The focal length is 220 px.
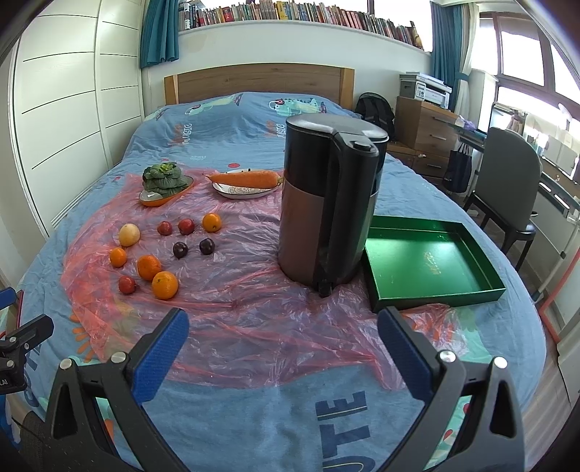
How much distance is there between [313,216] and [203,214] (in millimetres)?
300

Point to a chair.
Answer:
(507, 188)

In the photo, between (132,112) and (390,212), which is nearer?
(390,212)

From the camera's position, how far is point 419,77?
1157 millimetres

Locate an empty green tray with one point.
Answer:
(431,292)

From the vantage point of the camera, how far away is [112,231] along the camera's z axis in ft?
1.375

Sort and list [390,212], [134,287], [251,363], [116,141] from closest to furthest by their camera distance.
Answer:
[251,363] < [134,287] < [390,212] < [116,141]

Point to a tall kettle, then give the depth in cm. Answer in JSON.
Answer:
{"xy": [326, 203], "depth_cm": 24.8}

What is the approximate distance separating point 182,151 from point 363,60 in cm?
164.0

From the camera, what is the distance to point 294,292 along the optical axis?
1.062ft

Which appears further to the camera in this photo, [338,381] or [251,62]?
[251,62]

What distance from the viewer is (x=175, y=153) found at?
91.5cm

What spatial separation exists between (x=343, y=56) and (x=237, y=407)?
2117mm

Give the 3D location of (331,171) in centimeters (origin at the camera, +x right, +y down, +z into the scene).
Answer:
(5.0, -7.4, 22.0)

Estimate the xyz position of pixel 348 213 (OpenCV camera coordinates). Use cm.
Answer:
(5.8, -2.7, 19.2)

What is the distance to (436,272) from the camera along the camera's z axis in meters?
0.350

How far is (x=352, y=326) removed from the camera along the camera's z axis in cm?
26.7

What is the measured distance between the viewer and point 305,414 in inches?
7.60

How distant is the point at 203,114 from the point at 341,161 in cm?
125.5

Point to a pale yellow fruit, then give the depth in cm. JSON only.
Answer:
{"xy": [129, 234], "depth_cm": 39.8}

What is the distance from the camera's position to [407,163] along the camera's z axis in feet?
5.030
